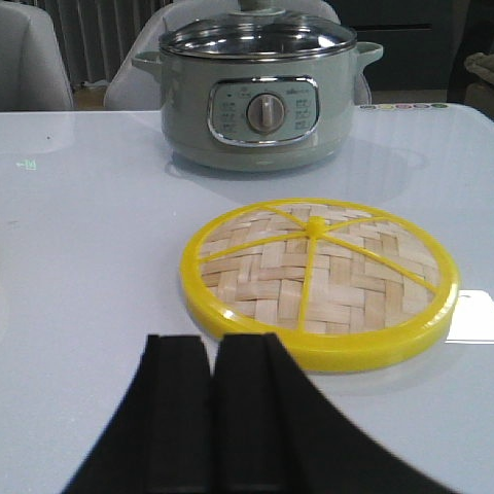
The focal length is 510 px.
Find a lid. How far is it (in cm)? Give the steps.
Position in the image: (355, 288)
Endpoints: (182, 285), (457, 285)
Apparent span = 457 - 182 = 275 px
Actual span: about 20.5 cm
Depth = focal length * actual span / apparent span = 510 * 20.5 / 275 = 38.0 cm
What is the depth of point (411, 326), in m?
0.341
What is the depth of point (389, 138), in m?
0.706
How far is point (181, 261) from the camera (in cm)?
42.3
